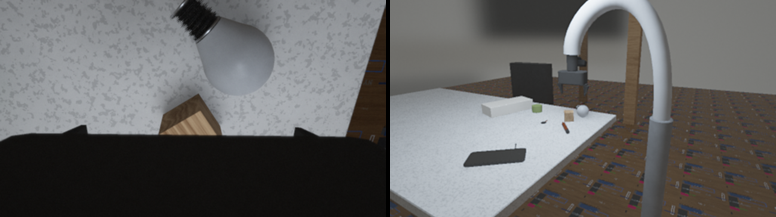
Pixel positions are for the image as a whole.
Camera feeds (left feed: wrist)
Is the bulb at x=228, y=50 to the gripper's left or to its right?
right

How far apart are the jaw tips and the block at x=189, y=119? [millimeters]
65 millimeters

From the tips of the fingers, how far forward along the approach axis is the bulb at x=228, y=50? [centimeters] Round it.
5 centimeters

